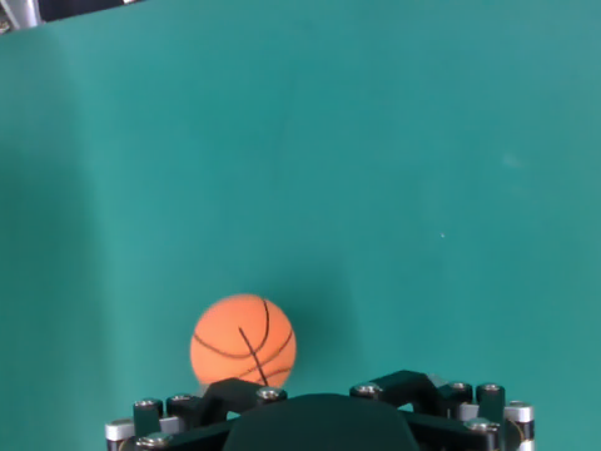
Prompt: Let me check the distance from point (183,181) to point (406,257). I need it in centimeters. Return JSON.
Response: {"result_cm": 15.3}

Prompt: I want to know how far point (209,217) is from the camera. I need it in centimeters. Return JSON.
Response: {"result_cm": 37.1}

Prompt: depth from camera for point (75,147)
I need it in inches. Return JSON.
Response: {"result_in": 15.1}

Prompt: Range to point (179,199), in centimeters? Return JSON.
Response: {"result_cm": 37.4}

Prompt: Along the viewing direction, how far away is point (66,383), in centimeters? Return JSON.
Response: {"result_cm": 37.5}

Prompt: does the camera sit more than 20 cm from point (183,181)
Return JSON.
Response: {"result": true}

